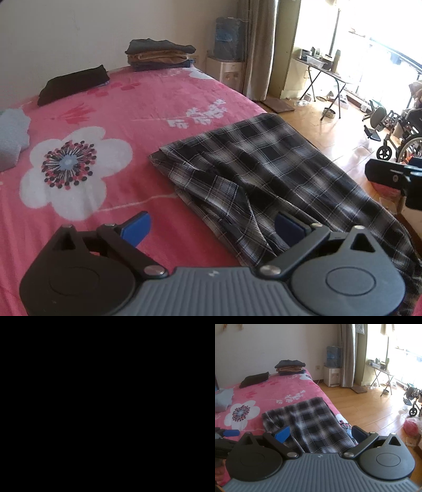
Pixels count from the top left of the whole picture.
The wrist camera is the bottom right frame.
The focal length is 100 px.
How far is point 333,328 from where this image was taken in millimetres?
1412

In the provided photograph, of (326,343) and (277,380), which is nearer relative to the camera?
(277,380)

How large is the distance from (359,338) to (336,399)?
4.161ft

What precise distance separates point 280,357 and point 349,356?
1212 mm

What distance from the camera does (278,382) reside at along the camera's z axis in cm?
69.2

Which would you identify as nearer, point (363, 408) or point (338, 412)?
point (338, 412)

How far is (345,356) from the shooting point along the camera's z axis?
1.469m

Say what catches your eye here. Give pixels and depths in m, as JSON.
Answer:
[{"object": "plaid garment", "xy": [308, 422], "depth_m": 0.336}]

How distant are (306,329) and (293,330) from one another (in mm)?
223

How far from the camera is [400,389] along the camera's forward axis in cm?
188.5

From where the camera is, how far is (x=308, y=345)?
1.497 m

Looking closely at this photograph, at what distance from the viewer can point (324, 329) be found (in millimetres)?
1386

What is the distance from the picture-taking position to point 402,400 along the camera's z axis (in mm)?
1460

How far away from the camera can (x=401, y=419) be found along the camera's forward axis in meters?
1.047

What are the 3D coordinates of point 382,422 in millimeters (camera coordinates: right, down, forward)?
(787, 214, 1047)

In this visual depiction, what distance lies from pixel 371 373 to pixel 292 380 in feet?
5.561

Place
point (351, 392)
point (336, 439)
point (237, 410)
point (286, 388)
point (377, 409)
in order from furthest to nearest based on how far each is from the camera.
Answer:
point (351, 392)
point (377, 409)
point (286, 388)
point (237, 410)
point (336, 439)

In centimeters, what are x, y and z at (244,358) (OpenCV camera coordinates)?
(-140.7, -86.1, 120.6)
